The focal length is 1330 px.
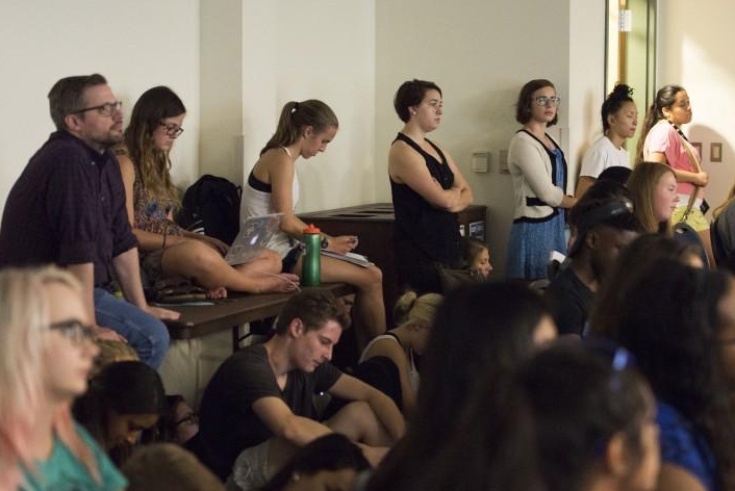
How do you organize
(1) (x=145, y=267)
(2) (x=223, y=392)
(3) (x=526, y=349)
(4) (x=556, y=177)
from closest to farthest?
(3) (x=526, y=349) < (2) (x=223, y=392) < (1) (x=145, y=267) < (4) (x=556, y=177)

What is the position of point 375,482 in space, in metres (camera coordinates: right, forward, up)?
(0.01, 1.98, -0.35)

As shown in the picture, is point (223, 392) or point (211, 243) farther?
point (211, 243)

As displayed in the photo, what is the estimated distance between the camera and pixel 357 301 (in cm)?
639

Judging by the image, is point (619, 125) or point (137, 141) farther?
point (619, 125)

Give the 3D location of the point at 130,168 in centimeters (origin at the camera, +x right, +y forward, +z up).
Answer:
(-96, 538, 31)

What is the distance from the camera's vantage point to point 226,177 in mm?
6945

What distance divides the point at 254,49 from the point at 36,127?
1.57m

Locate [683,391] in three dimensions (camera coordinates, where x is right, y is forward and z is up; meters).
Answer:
(0.58, 2.44, -0.27)

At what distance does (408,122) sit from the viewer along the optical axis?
6.78 meters

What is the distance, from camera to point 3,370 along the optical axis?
224cm

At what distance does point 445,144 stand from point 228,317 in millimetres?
3542

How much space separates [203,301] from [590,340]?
3224 mm

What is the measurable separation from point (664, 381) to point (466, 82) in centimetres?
582

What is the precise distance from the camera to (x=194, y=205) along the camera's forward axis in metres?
6.59

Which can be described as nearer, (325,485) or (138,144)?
(325,485)

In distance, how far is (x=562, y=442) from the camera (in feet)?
5.54

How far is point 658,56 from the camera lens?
32.2 feet

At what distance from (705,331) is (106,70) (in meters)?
4.24

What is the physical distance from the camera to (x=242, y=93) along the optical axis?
6.84 metres

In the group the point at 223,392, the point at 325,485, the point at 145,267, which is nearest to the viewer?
the point at 325,485

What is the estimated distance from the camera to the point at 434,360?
6.94ft

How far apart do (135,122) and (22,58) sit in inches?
22.0
